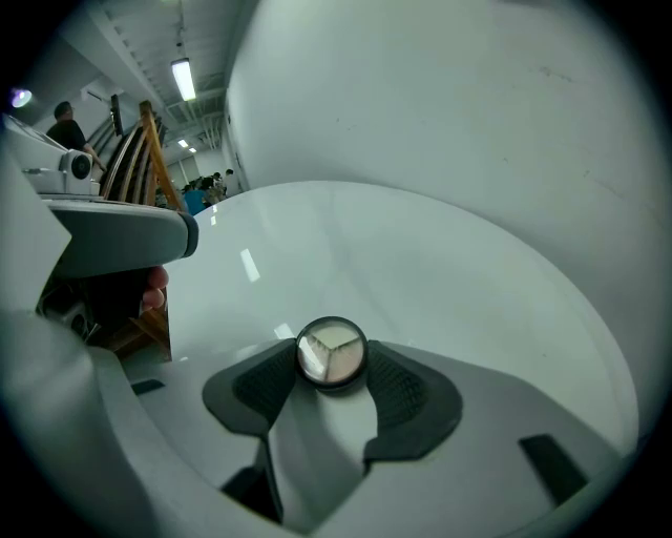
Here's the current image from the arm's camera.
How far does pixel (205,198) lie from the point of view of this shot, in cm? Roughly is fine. Roughly 377 cm.
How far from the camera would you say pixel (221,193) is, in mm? Maybe 3983 mm.
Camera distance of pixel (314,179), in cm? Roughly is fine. Estimated at 76 cm.
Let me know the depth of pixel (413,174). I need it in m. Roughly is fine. About 0.36 m.
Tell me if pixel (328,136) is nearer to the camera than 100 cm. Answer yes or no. yes
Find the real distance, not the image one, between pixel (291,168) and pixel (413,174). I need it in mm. Straight line: 842 mm.
